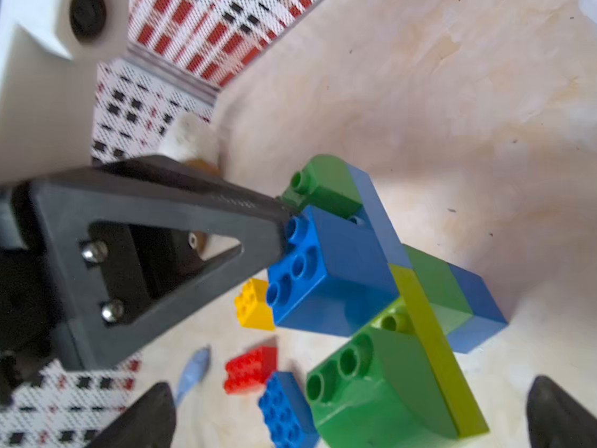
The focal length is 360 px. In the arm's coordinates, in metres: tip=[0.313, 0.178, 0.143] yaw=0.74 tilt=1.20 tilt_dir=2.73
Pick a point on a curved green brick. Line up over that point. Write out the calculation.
Curved green brick: pixel (380, 414)
Going straight down, the gripper lands at: (376, 408)
Gap right in the picture ~ -0.001 m
Gap up in the picture ~ -0.001 m
Picture right, in the arm's axes = (cos(yaw), sin(yaw)) = (cos(0.74), sin(0.74)) = (0.738, 0.674)
Picture up, in the arm's axes = (-sin(yaw), cos(yaw)) = (-0.674, 0.738)
Move = gap right * picture right + gap up * picture up = -0.001 * (0.738, 0.674) + (-0.001) * (-0.674, 0.738) = (0.000, -0.001) m
Goal = tip + move = (0.313, 0.178) + (0.000, -0.001) = (0.313, 0.177) m
Distance to move = sqrt(0.000**2 + (-0.001)**2) = 0.001 m
Already lined up (within 0.02 m)? 0.001 < 0.02, so yes
